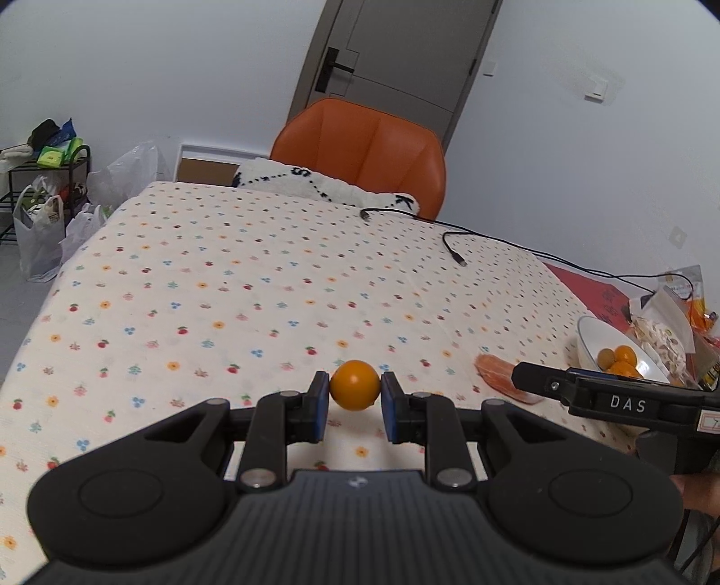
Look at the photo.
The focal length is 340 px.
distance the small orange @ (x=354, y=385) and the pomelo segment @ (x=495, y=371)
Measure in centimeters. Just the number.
15.4
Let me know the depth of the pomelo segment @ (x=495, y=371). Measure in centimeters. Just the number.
24.9
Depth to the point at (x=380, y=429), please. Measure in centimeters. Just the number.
18.9
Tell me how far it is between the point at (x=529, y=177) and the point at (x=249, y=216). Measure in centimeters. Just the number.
122.2
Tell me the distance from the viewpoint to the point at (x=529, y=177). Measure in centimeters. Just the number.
117.4
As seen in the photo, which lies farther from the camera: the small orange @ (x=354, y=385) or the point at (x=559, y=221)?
point at (x=559, y=221)
